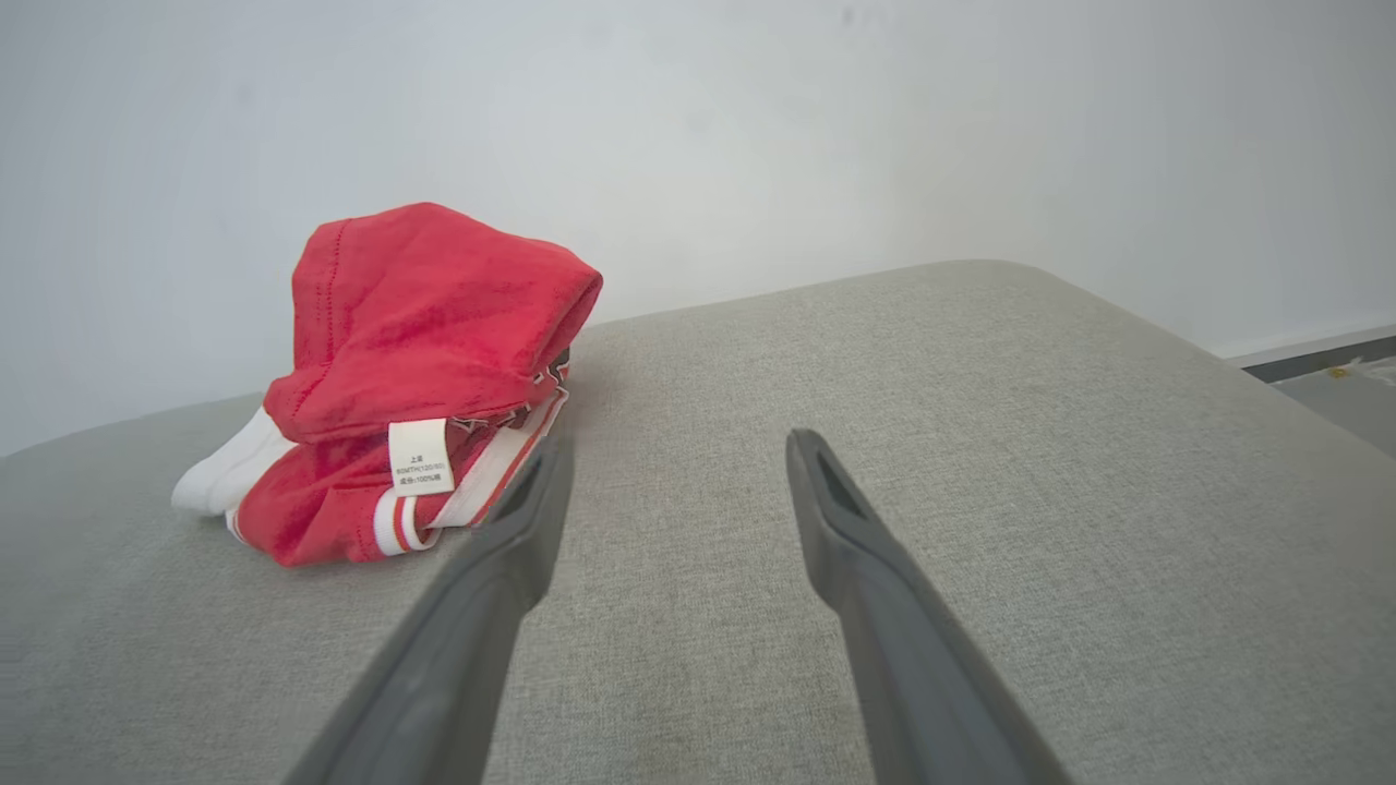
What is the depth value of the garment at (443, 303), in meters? 0.25 meters.
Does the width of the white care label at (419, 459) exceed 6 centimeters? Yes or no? No.
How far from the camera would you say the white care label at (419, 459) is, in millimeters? 229 millimeters.
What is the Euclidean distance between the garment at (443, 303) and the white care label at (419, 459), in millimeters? 75 millimeters.
